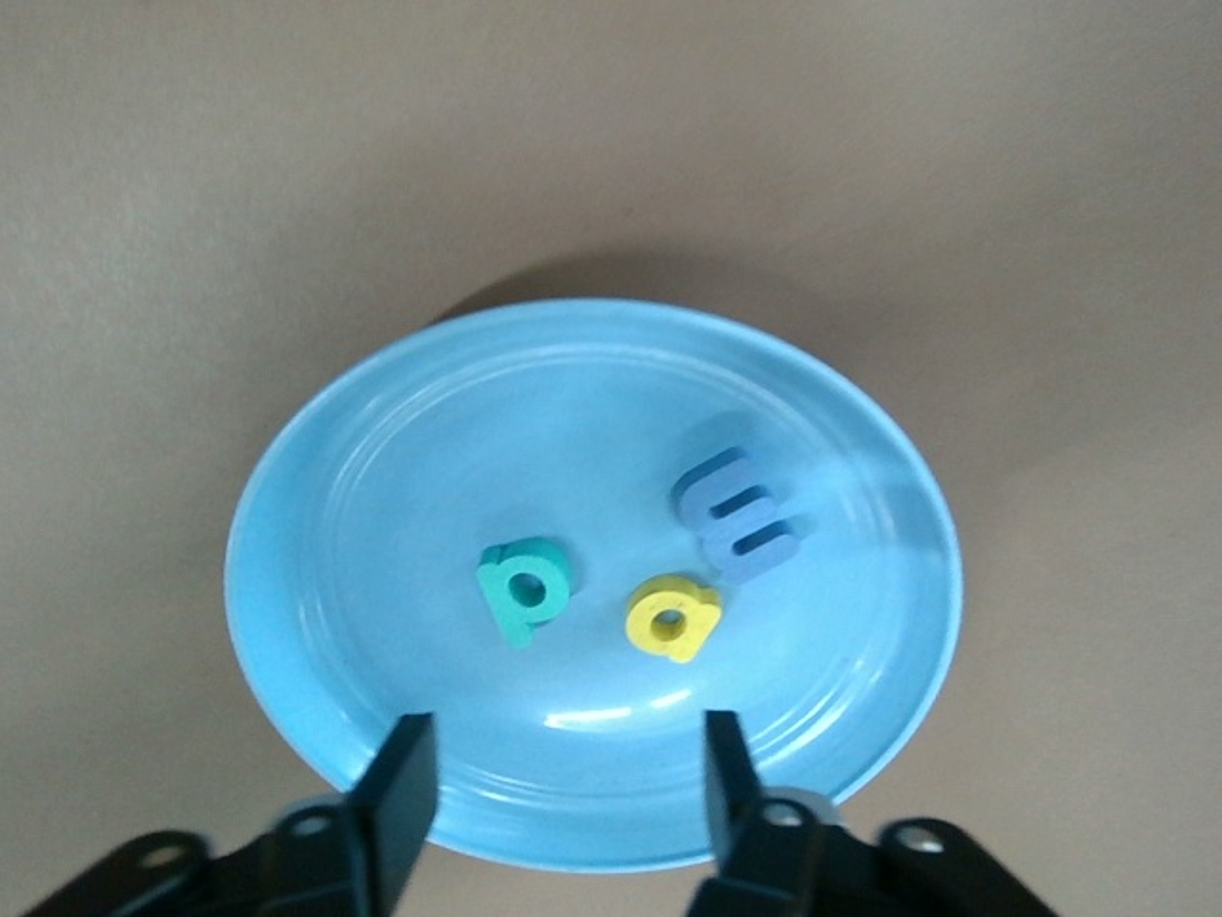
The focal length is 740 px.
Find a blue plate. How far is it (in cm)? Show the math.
Pixel: (554, 421)
Edges: (226, 585), (961, 585)
Size in pixels = 961 - 226 = 735 px
Physical size ≈ 19.1 cm
Distance from the camera = focal length * physical size / size in pixels = 740 * 19.1 / 735 = 19.2 cm
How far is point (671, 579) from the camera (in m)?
0.21
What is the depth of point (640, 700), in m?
0.24
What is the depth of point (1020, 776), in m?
0.26
